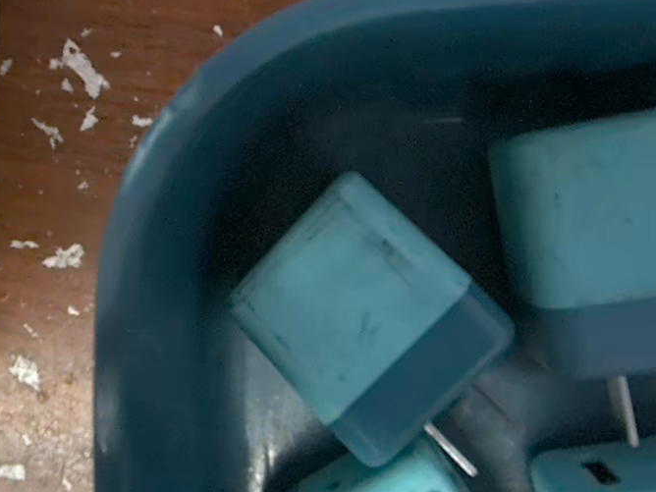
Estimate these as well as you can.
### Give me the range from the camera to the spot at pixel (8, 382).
17.5 cm

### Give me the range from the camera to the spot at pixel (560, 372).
15.2 cm

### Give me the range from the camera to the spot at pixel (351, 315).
14.7 cm

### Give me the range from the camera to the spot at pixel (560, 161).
14.6 cm

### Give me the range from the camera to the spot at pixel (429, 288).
14.7 cm

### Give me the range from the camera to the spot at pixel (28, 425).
17.7 cm

